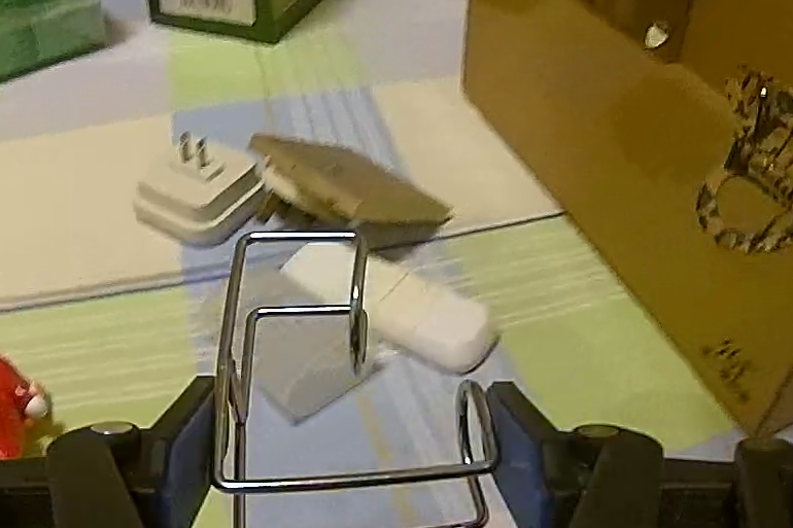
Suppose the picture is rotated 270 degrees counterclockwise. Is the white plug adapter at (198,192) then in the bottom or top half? Top.
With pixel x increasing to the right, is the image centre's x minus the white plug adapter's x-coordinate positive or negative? Positive.
